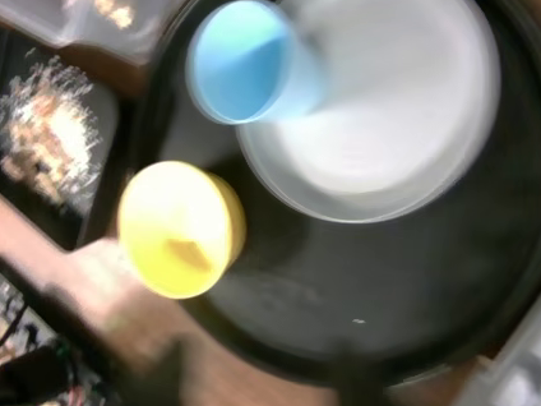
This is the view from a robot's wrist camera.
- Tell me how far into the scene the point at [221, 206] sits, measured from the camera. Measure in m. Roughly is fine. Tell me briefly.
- The depth is 0.33 m.
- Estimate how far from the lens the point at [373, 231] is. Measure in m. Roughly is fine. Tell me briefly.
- It's about 0.33 m away.
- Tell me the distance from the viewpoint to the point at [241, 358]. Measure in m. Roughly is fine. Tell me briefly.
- Estimated at 0.39 m.
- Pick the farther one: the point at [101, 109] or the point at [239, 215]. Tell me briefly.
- The farther one is the point at [101, 109].
